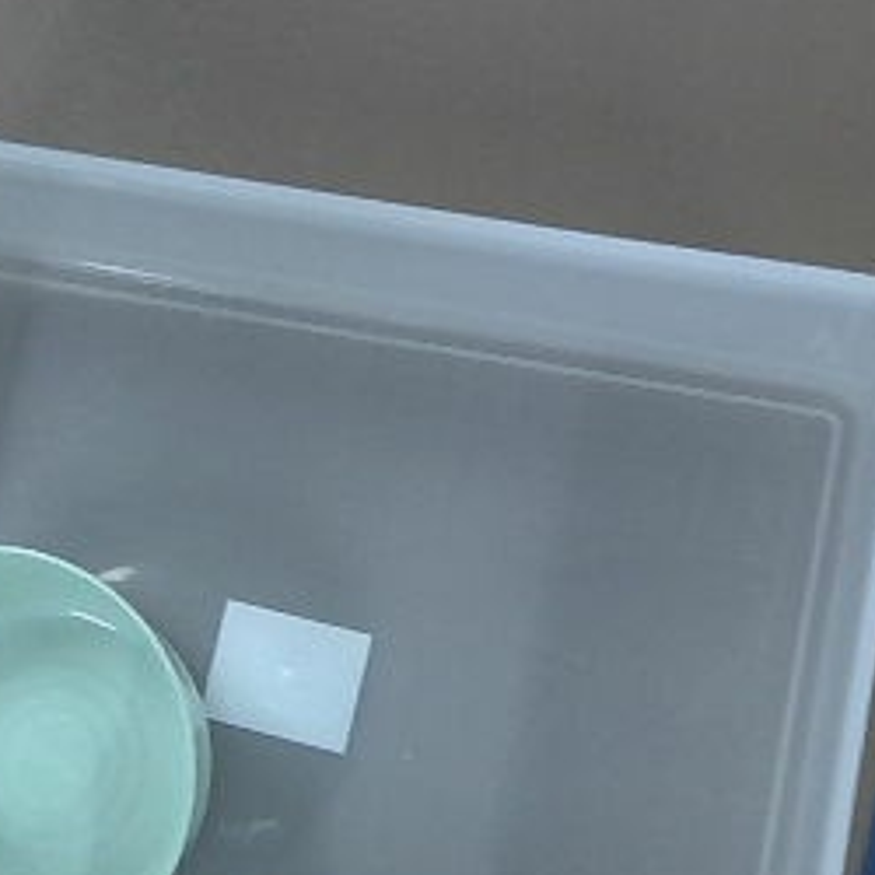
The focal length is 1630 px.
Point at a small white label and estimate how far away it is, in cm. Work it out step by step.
Position in the image: (288, 673)
Edge pixels: (216, 659), (358, 695)
Span in the image = √((358 − 216)² + (695 − 659)²) = 146 px
Physical span ≈ 4.4 cm
Distance = focal length × physical span / span in the image = 1630 × 4.4 / 146 = 49.1 cm
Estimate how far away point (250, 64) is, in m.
0.495
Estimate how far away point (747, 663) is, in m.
0.455
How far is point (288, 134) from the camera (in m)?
0.491
